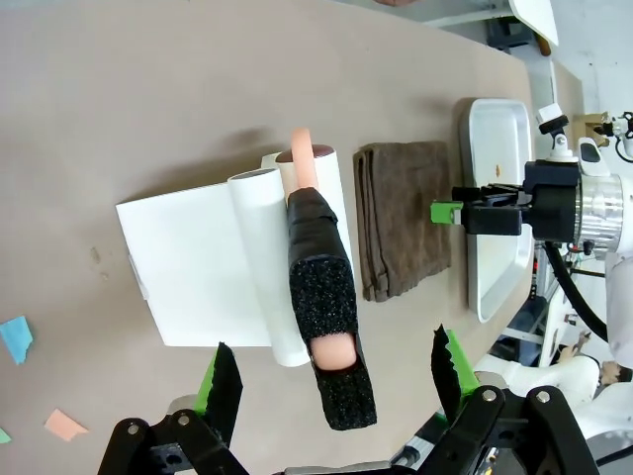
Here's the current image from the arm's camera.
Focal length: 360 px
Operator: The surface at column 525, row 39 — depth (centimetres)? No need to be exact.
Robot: Roughly 295 cm.
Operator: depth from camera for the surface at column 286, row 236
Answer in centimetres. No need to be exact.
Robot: Close to 18 cm.
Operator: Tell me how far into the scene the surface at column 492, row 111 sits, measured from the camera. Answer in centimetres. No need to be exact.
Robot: It's about 54 cm away.
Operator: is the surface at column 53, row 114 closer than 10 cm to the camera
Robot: No.
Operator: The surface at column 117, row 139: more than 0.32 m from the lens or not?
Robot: No.
